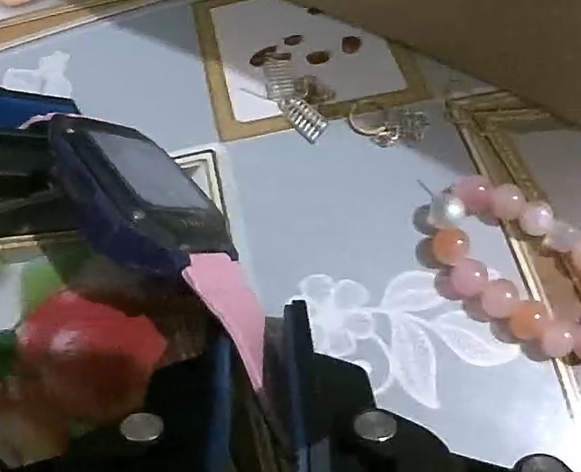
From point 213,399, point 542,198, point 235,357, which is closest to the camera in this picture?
point 213,399

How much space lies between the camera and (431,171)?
0.485 feet

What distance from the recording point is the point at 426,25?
0.150m

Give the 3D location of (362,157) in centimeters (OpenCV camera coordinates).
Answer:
(2.0, -2.2, 15.2)

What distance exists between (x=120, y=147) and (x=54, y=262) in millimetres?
48

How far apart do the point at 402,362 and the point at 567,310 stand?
0.046 m

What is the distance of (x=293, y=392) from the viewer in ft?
0.304

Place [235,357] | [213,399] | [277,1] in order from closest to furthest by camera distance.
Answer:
[213,399]
[235,357]
[277,1]

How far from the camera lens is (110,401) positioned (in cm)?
12.9

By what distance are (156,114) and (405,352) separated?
10.3 cm

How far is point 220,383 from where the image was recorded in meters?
0.092

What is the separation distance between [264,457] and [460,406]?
0.158 feet

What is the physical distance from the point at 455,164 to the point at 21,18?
7.06 inches

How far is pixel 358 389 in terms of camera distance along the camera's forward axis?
0.094 metres

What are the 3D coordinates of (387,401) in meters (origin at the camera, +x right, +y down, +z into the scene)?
(0.023, 0.040, 0.124)

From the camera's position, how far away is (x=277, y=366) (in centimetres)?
11.3

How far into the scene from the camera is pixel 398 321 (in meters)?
0.132

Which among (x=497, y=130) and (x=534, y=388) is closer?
(x=534, y=388)

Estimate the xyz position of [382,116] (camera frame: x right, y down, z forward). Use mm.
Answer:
(28, -35, 157)

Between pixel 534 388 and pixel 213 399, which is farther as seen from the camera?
pixel 534 388

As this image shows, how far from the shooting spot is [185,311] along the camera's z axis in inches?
5.38

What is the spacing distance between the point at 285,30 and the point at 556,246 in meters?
0.111

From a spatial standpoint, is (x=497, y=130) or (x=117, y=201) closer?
(x=117, y=201)
